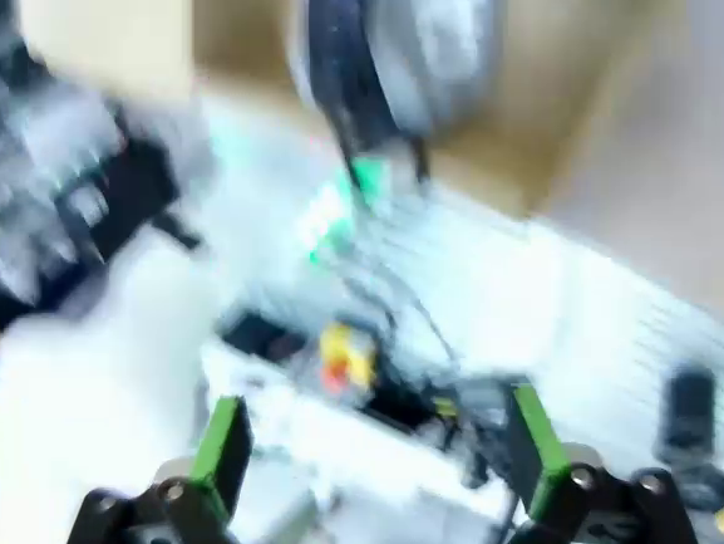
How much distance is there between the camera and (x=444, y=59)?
175 mm

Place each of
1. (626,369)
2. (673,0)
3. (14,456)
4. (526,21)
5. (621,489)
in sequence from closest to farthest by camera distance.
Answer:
(621,489) < (673,0) < (526,21) < (14,456) < (626,369)

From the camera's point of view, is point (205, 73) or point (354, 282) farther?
point (354, 282)

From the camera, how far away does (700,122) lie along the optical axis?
0.179 meters

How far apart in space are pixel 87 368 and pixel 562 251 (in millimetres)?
447

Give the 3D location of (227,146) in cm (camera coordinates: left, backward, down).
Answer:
(15.7, -50.7, -14.8)

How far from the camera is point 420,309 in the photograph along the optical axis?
597 millimetres

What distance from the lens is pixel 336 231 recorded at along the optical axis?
52.2 centimetres

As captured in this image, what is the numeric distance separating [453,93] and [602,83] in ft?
0.278

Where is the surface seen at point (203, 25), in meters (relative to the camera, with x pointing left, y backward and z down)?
(0.076, -0.190, -0.120)

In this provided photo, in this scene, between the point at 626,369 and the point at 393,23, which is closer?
the point at 393,23

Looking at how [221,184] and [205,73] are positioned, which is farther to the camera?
[221,184]

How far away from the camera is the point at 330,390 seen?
28.55 inches

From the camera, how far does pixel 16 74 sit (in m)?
1.429

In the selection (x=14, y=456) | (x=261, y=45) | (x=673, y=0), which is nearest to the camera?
(x=673, y=0)

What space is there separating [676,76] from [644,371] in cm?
42.7

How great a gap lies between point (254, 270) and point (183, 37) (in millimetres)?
366

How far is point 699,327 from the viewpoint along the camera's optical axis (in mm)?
405

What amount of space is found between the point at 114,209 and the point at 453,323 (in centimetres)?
159.5

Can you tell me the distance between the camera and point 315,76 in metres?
0.170

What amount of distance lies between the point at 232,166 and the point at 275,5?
11.12 inches

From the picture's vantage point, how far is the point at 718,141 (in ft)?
0.588

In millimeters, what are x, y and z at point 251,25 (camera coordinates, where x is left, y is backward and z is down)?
(60, -222, -137)
